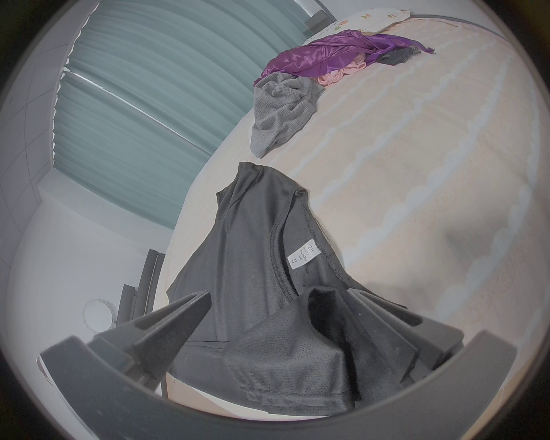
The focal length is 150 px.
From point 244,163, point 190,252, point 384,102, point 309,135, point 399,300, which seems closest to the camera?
point 399,300

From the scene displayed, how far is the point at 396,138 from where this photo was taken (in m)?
0.124

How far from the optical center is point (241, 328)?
0.164m

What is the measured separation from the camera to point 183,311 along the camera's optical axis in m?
0.062

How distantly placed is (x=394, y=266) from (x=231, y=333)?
0.692 feet

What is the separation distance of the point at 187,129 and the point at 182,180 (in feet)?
2.261

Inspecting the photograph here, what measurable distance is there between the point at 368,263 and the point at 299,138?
0.246m

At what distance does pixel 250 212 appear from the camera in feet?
0.870

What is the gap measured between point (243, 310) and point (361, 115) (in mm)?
326

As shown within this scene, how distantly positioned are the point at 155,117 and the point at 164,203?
4.087 ft

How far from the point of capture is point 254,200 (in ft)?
0.881

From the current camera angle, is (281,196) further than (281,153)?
No

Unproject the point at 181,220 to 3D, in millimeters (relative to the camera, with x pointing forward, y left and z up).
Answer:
(874, 612, -4)

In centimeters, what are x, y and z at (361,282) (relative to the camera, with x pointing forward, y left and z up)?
(10.7, -7.3, -5.2)

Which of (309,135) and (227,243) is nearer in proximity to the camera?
(309,135)

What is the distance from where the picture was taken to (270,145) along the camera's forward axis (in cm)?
30.9

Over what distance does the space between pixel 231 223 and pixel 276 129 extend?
21.4 centimetres

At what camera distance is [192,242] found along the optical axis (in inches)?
18.83

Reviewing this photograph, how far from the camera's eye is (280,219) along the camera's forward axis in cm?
20.0

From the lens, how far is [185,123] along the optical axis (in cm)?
118.5

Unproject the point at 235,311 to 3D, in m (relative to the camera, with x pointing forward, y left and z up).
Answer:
(0.188, 0.057, -0.131)

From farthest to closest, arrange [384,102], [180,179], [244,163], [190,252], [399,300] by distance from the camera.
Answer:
1. [180,179]
2. [190,252]
3. [244,163]
4. [384,102]
5. [399,300]

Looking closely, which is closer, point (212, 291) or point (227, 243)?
point (212, 291)
